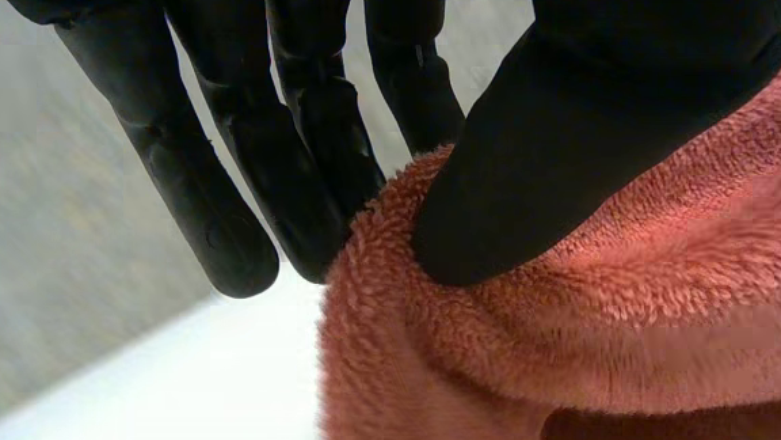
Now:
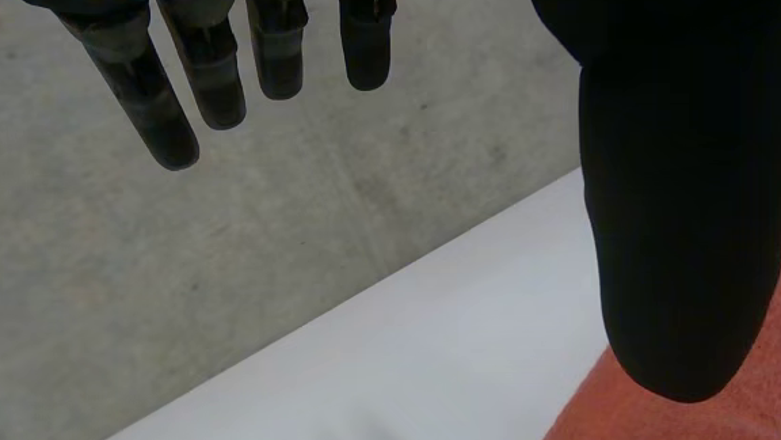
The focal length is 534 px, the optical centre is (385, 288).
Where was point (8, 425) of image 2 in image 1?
[6, 330]
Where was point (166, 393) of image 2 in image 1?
[154, 304]
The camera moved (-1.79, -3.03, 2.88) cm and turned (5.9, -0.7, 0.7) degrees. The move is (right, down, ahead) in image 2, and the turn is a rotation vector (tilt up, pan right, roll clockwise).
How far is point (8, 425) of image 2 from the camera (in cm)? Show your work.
In image 1: (6, 330)
Lens distortion: small
Corrected for the turn = (6, 330) rotated by (-5.9, 0.7, -0.7) degrees = (11, 390)
Shift in y = 390 - 425 = -35 px
Pixels from centre = 390 - 288 = 102 px
Depth = (focal length · move down - pixels from centre · move ahead) / shift = (534 · (-3.03) - 102 · 2.88) / (-35) = (-1618.02 - 293.76) / (-35) = -1911.78 / (-35) = 54.6 cm
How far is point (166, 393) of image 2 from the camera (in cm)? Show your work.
In image 1: (154, 304)
Lens distortion: small
Corrected for the turn = (154, 304) rotated by (-5.9, 0.7, -0.7) degrees = (160, 362)
Shift in y = 362 - 393 = -31 px
Pixels from centre = 362 - 288 = 74 px
Depth = (focal length · move down - pixels from centre · move ahead) / shift = (534 · (-3.03) - 74 · 2.88) / (-31) = (-1618.02 - 213.12) / (-31) = -1831.14 / (-31) = 59.1 cm
